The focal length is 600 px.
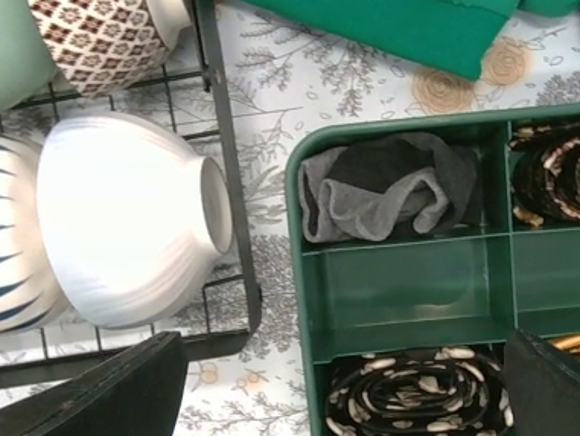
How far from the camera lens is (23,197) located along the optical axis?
30.9 centimetres

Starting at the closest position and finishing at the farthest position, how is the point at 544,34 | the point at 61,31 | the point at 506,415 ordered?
the point at 61,31 → the point at 506,415 → the point at 544,34

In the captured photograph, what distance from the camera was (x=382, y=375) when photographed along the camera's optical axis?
1.151ft

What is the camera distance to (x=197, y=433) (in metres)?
0.410

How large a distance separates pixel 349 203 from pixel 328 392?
107 mm

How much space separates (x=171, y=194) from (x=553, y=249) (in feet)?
0.800

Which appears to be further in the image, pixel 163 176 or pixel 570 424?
pixel 163 176

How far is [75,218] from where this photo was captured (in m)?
0.283

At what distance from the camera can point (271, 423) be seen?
1.326 feet

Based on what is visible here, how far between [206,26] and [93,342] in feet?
0.721

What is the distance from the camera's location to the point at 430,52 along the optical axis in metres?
0.354

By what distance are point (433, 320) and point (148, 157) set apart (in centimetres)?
20.5

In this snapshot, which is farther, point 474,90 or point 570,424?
point 474,90

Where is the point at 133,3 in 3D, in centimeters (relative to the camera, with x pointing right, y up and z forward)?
(-7.4, 10.2, 30.3)

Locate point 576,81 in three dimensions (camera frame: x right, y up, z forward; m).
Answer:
(0.183, 0.087, 0.373)

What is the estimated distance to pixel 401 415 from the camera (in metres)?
0.350

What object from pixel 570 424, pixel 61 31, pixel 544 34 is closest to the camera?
pixel 570 424

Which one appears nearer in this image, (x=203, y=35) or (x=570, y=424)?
(x=570, y=424)

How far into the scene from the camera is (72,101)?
1.329 ft

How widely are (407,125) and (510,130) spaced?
54 millimetres

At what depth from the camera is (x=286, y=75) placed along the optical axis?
1.287ft

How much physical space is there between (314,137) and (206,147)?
11.4cm

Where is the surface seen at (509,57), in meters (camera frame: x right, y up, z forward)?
(0.139, 0.102, 0.377)
